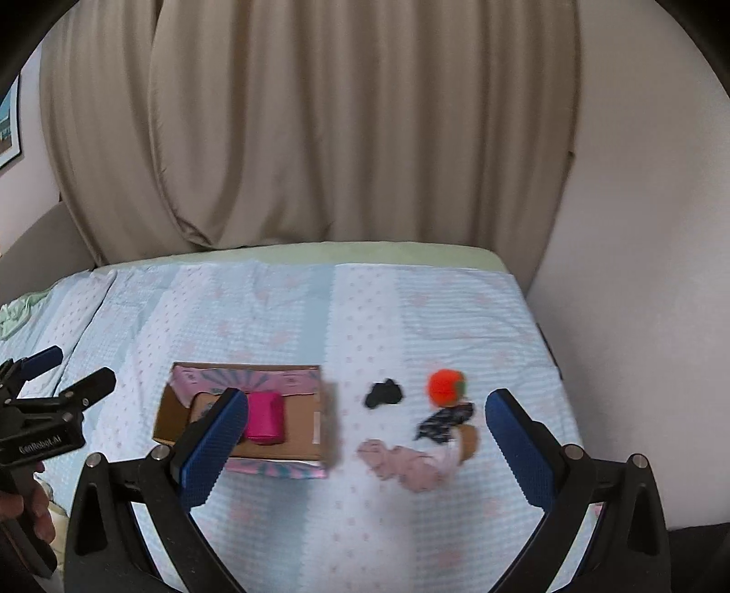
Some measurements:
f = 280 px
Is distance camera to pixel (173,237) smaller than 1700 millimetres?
Yes
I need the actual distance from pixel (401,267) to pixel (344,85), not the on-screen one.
Approx. 566 millimetres
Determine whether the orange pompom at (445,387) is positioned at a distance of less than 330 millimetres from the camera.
No
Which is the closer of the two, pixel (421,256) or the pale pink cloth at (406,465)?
The pale pink cloth at (406,465)
